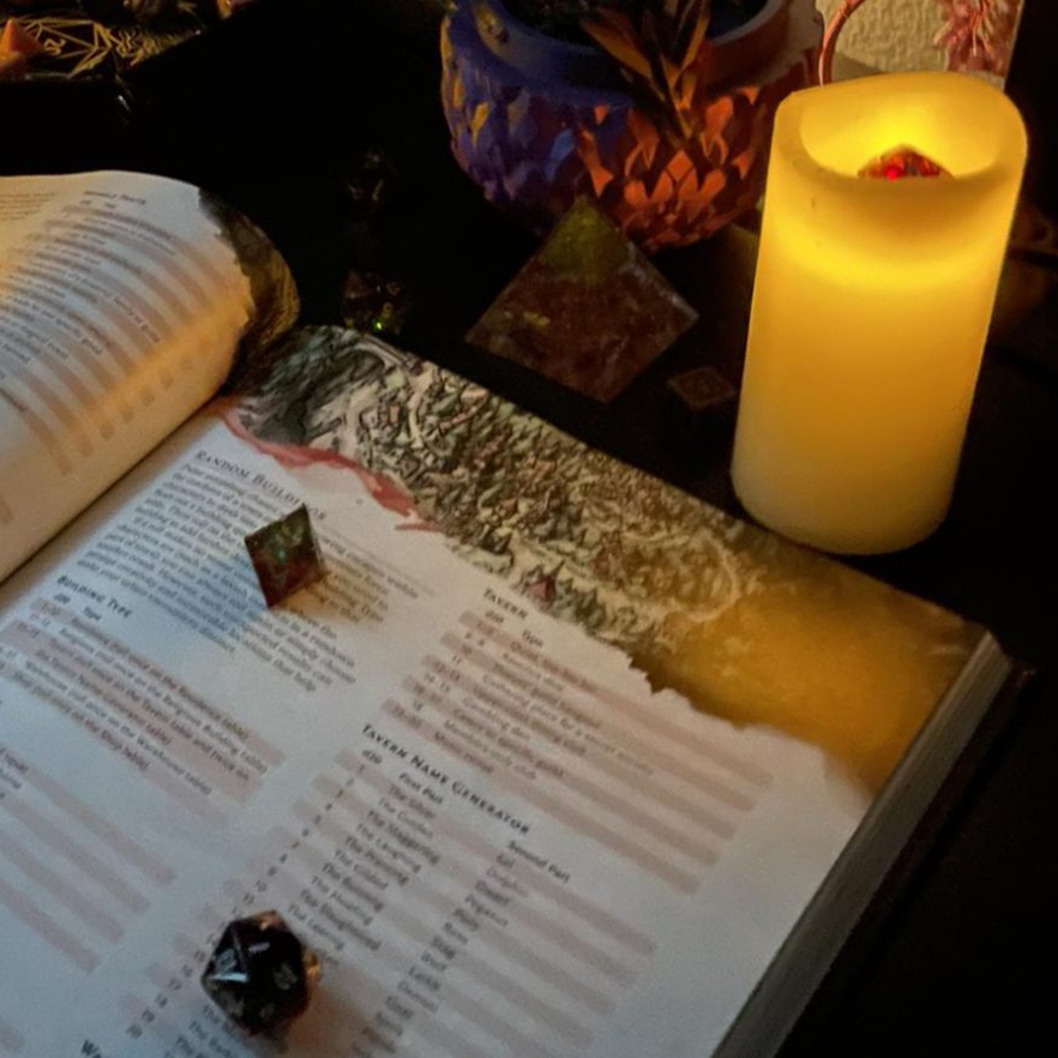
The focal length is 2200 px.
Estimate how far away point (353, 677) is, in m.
0.46
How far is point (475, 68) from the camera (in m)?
0.52
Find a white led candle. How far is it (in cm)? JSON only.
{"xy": [871, 307], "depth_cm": 43.3}
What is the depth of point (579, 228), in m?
0.52
